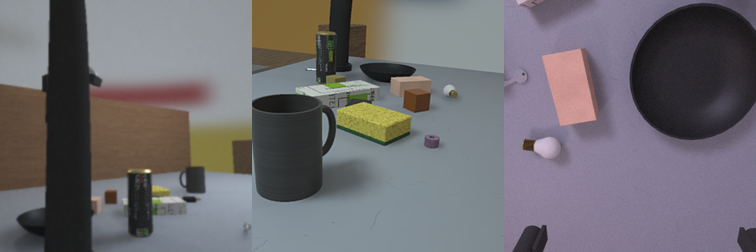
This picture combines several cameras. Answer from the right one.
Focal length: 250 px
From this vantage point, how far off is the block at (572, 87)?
12.3 in.
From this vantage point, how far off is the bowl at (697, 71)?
13.6 in.
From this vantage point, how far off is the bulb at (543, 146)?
13.7 in.
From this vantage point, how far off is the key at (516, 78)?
13.5 in.
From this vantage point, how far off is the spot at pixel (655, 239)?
17.3 in.
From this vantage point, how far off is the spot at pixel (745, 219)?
16.9 in.
